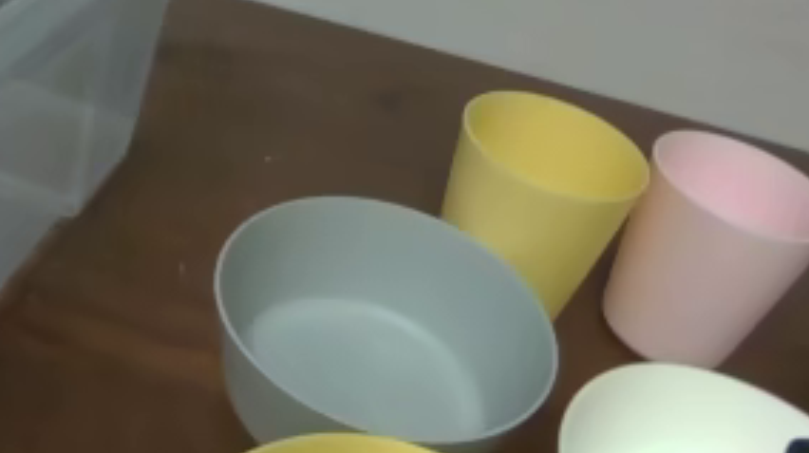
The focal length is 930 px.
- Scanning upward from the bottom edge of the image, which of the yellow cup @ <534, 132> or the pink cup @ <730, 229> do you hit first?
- the pink cup
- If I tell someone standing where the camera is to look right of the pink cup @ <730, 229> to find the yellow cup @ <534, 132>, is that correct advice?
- no
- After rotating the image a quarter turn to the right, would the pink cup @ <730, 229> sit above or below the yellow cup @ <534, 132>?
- below
